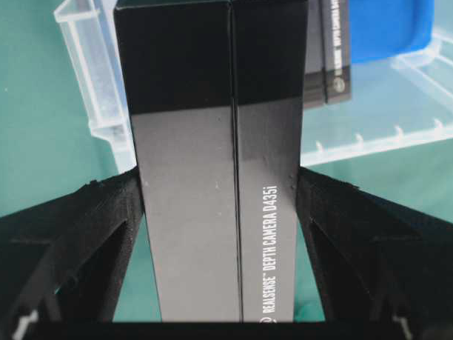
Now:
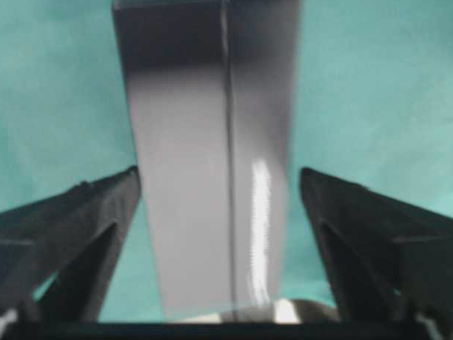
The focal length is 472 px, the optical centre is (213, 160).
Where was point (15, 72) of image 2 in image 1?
hidden
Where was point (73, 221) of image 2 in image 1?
on the gripper
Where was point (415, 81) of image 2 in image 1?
hidden
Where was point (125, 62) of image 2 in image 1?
moved
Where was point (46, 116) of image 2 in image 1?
hidden
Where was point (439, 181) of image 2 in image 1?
hidden
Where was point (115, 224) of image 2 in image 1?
on the gripper
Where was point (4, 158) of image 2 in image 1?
hidden
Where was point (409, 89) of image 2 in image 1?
hidden
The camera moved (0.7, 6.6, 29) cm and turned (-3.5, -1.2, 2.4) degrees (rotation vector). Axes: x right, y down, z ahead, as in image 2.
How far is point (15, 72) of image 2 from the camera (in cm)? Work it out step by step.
Match in image 1: hidden, so can't triangulate
Depth ≈ 24.5 cm
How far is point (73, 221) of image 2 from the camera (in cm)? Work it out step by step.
Match in image 1: it moves with the camera, so can't triangulate
Depth ≈ 10.9 cm
